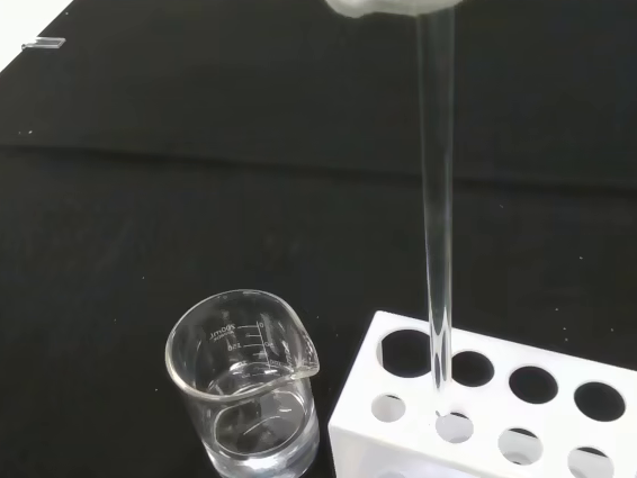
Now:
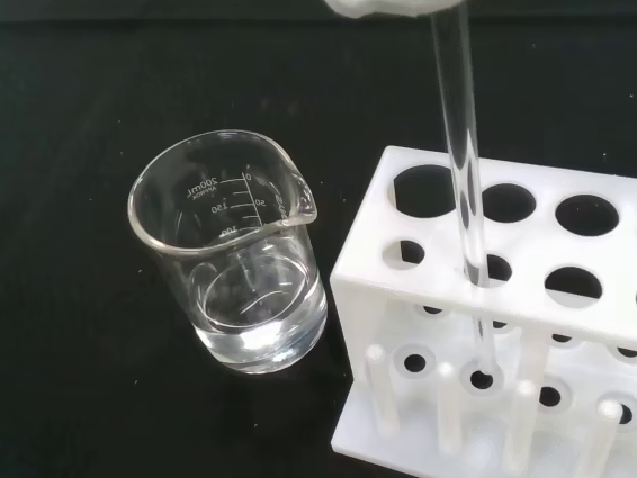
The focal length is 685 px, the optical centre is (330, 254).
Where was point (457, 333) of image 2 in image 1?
[429, 465]
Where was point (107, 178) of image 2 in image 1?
[131, 301]
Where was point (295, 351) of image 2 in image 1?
[292, 474]
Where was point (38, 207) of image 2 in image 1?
[68, 325]
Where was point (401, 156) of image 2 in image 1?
[388, 321]
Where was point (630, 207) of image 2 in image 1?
[567, 380]
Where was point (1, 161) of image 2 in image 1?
[36, 279]
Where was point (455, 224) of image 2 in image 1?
[429, 384]
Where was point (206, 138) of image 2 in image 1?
[232, 295]
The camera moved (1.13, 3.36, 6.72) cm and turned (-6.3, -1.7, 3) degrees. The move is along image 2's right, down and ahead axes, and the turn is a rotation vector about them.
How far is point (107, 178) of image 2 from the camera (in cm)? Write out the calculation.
Same point in image 1: (131, 301)
Lens distortion: small
Corrected for the turn = (131, 301) rotated by (6.3, 1.7, -3) degrees = (154, 235)
Shift in y = 235 - 178 = 57 px
Pixels from centre = 235 - 254 = -19 px
Depth = (focal length · move down - pixels from centre · move ahead) / shift = (685 · 3.36 - (-19) · 6.72) / 57 = (2301.6 - (-127.68)) / 57 = 2429.28 / 57 = 42.6 cm
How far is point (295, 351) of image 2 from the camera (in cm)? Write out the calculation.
Same point in image 1: (292, 474)
Lens distortion: small
Corrected for the turn = (292, 474) rotated by (6.3, 1.7, -3) degrees = (322, 394)
Shift in y = 394 - 351 = 43 px
Pixels from centre = 394 - 254 = 140 px
Depth = (focal length · move down - pixels from centre · move ahead) / shift = (685 · 3.36 - 140 · 6.72) / 43 = (2301.6 - 940.8) / 43 = 1360.8 / 43 = 31.6 cm
